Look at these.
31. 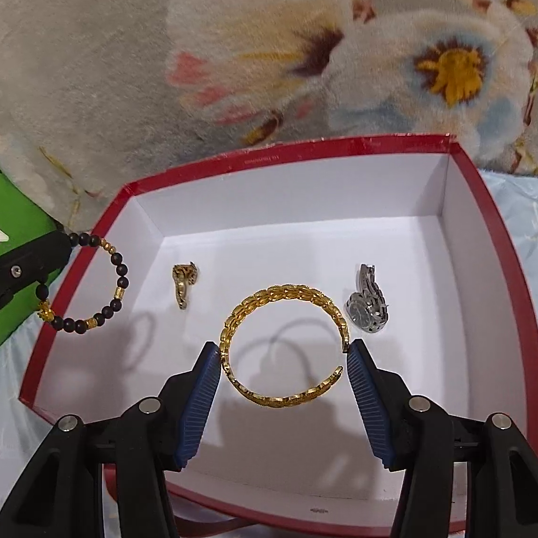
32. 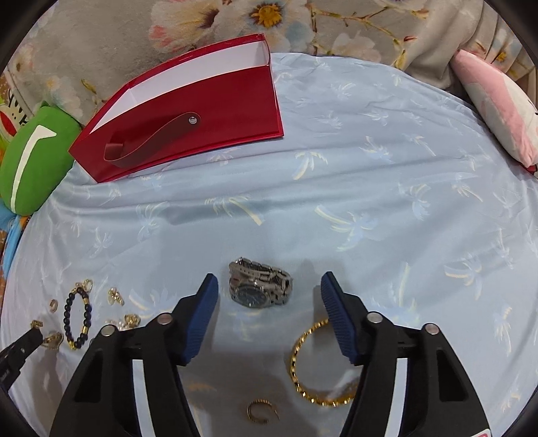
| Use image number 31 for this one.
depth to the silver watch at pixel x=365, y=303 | 21.0 cm. |
